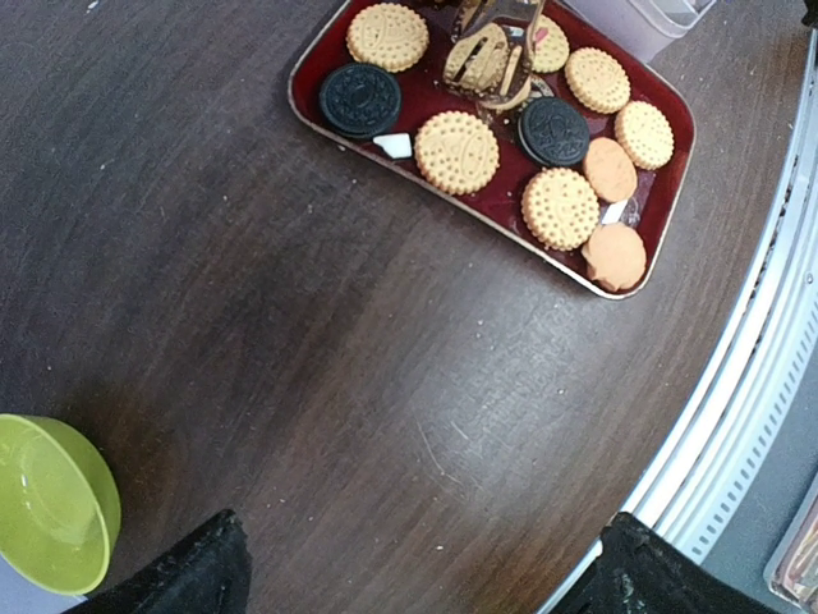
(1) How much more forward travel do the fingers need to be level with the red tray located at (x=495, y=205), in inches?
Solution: 7.1 in.
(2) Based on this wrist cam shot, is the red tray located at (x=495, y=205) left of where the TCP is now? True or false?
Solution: False.
